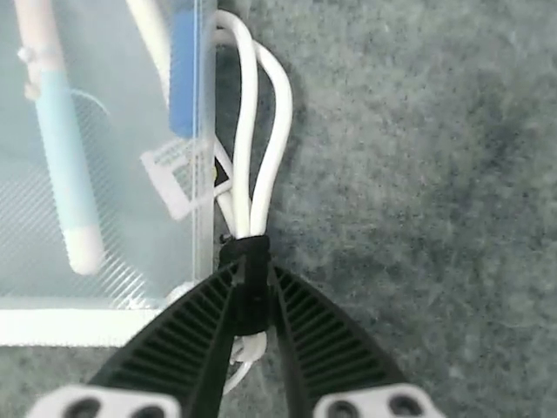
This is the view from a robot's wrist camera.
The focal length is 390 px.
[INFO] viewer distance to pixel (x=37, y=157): 12.9 cm.
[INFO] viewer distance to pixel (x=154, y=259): 12.7 cm.
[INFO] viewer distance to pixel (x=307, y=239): 14.1 cm.
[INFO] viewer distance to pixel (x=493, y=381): 13.3 cm.
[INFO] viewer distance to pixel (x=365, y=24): 15.2 cm.
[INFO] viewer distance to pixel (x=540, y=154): 14.3 cm.
